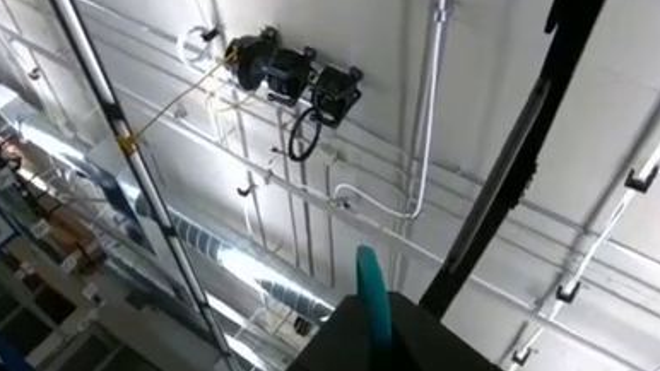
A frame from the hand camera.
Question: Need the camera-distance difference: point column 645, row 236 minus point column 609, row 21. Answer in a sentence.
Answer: Seen from the camera, point column 645, row 236 lies further off than point column 609, row 21 by about 0.54 m.

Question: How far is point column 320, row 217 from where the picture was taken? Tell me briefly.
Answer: The depth of point column 320, row 217 is 3.91 m.

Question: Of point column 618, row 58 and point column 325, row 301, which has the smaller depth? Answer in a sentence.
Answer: In the depth comparison of point column 618, row 58 and point column 325, row 301, the closer one is point column 618, row 58.

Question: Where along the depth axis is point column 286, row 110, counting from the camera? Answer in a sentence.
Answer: The z-distance from the camera to point column 286, row 110 is 3.20 m.

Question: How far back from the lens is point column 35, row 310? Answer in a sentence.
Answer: From the lens, point column 35, row 310 is about 3.66 m away.

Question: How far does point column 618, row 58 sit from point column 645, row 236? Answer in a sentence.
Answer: The distance of point column 645, row 236 from point column 618, row 58 is about 0.90 m.

